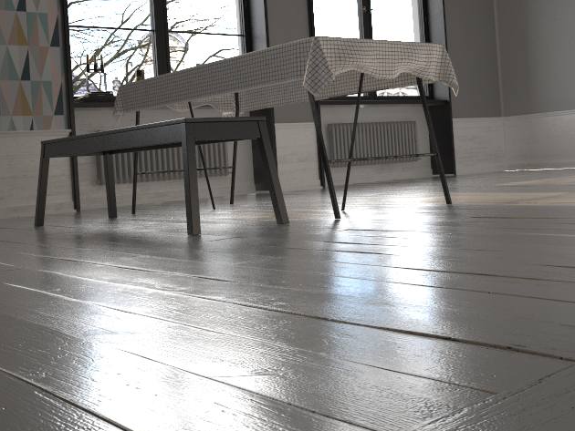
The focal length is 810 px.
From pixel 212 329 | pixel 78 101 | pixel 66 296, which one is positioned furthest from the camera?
pixel 78 101

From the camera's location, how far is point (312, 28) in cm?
716

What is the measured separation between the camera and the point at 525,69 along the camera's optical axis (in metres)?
8.55

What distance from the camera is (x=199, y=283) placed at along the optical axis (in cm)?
184

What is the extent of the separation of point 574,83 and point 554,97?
28 centimetres

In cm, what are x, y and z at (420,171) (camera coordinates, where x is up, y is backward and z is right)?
(46, -845, 140)

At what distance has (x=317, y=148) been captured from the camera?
7.25m

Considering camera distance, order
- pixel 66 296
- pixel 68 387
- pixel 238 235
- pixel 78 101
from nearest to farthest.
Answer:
pixel 68 387 → pixel 66 296 → pixel 238 235 → pixel 78 101

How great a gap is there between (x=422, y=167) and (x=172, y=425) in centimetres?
784

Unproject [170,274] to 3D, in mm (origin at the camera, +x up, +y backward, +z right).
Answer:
(-145, -2035, -290)

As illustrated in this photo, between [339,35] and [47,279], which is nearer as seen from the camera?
[47,279]

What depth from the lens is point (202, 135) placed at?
3198 mm

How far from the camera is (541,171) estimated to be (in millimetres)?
7671

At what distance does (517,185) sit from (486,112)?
11.8ft

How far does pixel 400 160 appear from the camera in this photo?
26.8 ft

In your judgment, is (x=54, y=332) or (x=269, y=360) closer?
(x=269, y=360)

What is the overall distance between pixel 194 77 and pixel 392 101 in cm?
398

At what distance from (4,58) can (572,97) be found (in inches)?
217

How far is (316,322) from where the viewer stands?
1.31 meters

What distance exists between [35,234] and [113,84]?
36.8 metres

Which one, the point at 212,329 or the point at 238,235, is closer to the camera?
the point at 212,329

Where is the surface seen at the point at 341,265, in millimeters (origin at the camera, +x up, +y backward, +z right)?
(-120, -1960, 132)

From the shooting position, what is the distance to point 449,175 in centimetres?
838
